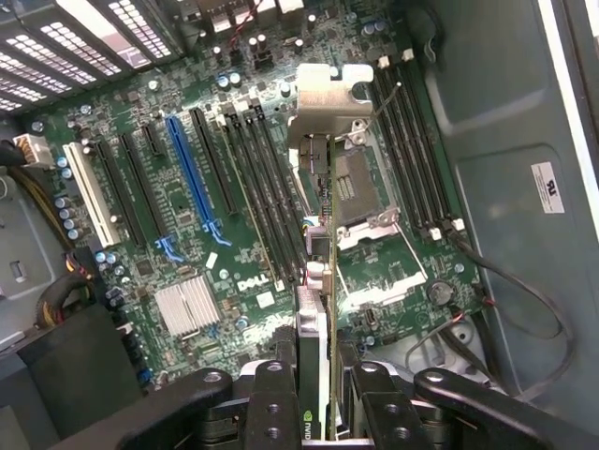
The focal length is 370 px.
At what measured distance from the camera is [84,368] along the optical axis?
0.242m

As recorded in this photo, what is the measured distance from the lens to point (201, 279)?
0.307 metres

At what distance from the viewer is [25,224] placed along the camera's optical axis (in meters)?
0.273

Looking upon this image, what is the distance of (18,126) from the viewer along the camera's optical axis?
0.973ft

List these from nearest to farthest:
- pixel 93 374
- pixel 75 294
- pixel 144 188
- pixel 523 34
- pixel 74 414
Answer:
pixel 523 34, pixel 74 414, pixel 93 374, pixel 75 294, pixel 144 188

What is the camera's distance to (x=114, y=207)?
1.004 ft

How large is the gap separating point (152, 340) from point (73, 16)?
0.802 ft

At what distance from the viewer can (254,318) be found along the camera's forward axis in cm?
32.0

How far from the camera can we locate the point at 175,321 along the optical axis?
1.008 feet

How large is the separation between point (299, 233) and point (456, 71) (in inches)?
6.73

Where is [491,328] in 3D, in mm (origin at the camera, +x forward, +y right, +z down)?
(343, 181, 93)

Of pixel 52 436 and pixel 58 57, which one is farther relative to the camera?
pixel 58 57

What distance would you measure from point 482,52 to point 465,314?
216mm

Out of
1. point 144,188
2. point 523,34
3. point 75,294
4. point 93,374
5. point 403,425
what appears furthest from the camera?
point 144,188

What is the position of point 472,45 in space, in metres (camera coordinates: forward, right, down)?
(0.238, 0.113, -0.120)

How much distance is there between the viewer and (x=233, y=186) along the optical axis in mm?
308

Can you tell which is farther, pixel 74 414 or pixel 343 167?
pixel 343 167

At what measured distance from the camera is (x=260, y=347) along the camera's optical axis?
12.73 inches

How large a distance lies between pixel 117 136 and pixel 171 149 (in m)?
0.045

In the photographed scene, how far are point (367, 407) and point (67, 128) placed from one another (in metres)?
0.318

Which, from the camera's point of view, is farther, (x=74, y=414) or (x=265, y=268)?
(x=265, y=268)

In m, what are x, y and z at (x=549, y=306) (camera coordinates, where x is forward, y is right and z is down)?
(0.234, 0.161, 0.049)

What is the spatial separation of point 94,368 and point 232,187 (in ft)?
0.545
